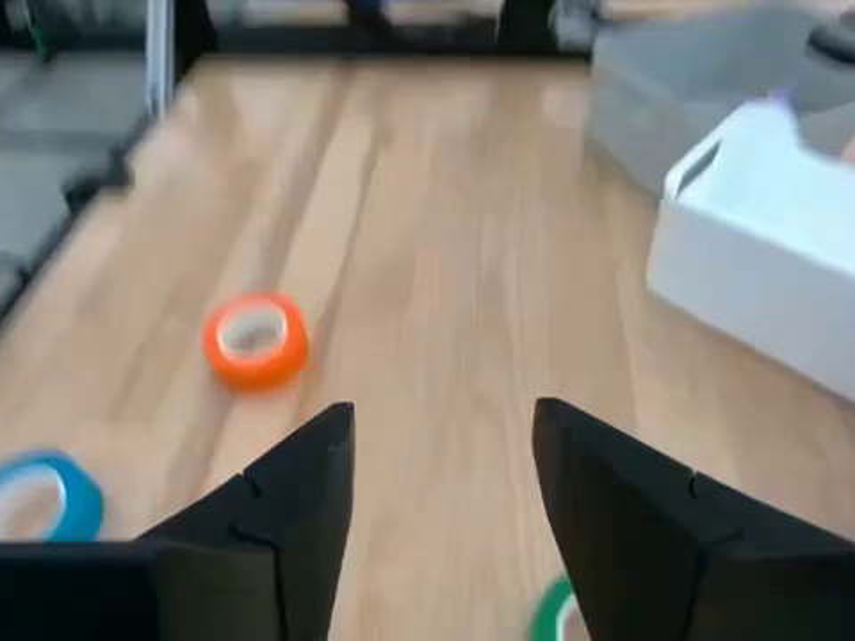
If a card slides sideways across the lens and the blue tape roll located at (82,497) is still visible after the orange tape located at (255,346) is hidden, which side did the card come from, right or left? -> Right.
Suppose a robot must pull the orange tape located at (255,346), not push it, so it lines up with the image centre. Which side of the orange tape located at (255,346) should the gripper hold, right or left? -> Right.
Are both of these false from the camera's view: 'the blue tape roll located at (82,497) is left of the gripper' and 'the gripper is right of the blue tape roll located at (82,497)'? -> No.
